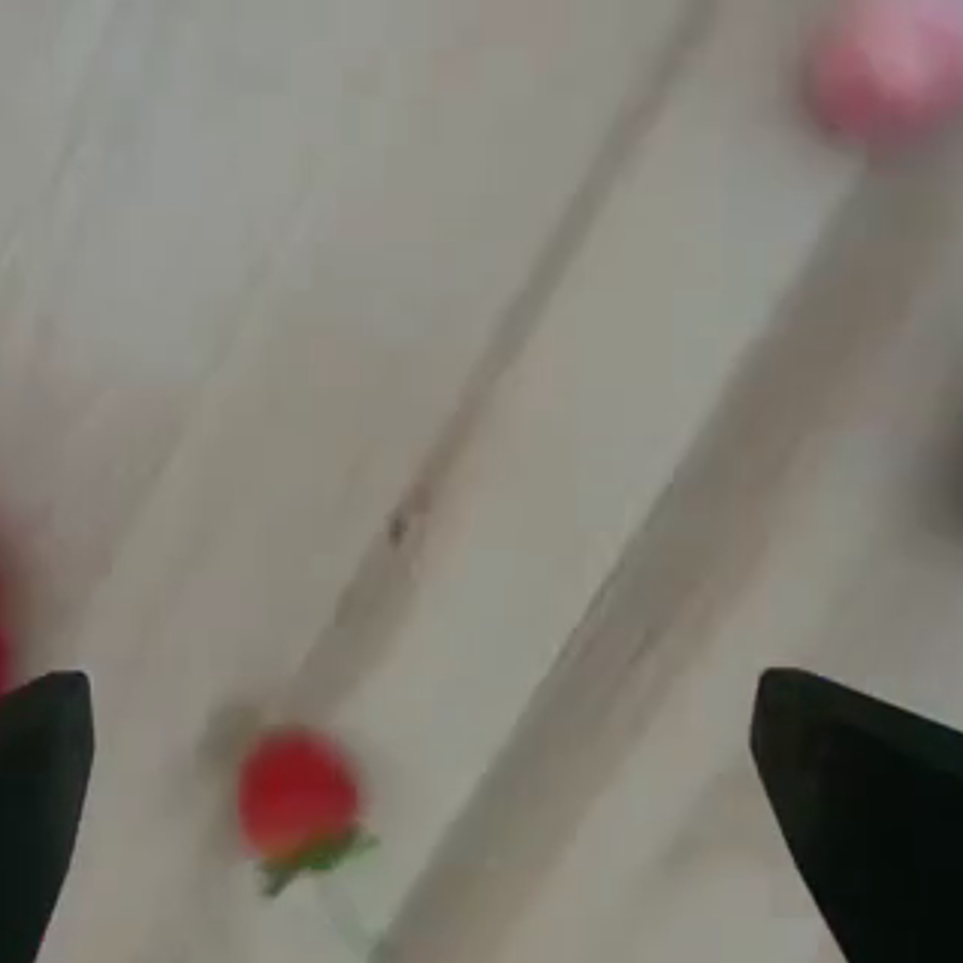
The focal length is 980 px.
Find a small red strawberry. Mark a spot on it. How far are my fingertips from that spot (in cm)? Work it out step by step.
Where the fingertips would meet: pixel (434, 723), depth ≈ 11.0 cm
Small red strawberry: pixel (297, 798), depth ≈ 20.1 cm
Forward = object depth − fingertip depth = 20.1 − 11.0 = 9.1 cm
Right of the fingertips ≈ -2.0 cm
Down from the fingertips ≈ 3.1 cm
Total distance = √(forward² + right² + down²) = √(9.1² + (-2.0)² + 3.1²) = 9.8 cm
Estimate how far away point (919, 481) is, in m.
0.21
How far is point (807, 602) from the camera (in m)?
0.21
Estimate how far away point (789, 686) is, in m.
0.10
